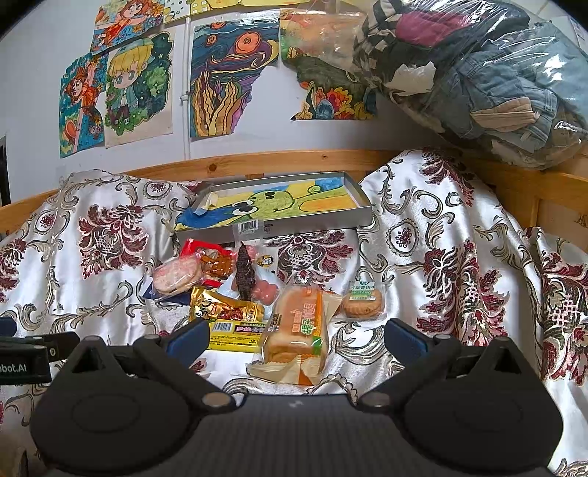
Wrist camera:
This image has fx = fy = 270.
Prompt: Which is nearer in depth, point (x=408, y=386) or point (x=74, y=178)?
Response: point (x=408, y=386)

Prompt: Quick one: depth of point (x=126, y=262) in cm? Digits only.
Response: 40.6

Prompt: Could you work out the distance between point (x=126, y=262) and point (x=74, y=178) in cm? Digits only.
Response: 29.9

